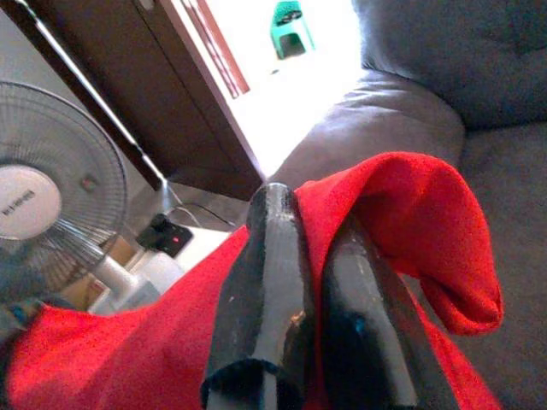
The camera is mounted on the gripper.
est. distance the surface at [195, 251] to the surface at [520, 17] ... 82.1 centimetres
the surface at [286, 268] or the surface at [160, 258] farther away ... the surface at [160, 258]
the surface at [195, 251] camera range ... 91.3 centimetres
